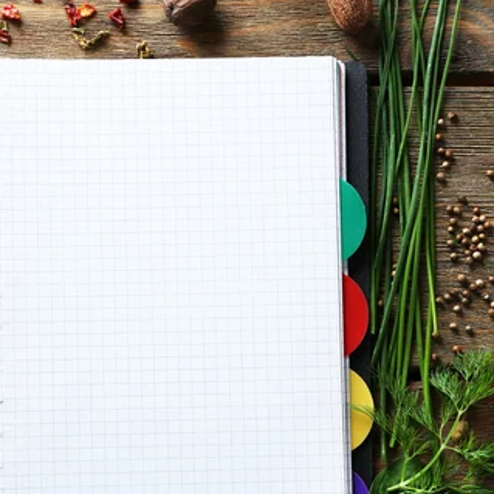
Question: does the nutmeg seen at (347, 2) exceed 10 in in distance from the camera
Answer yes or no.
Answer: Yes.

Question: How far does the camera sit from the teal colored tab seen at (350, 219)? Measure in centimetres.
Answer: 55.0 cm.

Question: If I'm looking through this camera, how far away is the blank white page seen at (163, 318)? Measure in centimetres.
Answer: 54.7 cm.

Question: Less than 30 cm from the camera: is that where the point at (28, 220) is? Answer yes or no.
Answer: No.

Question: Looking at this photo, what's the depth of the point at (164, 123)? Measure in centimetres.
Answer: 55.0 cm.

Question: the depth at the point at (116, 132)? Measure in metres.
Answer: 0.550 m.

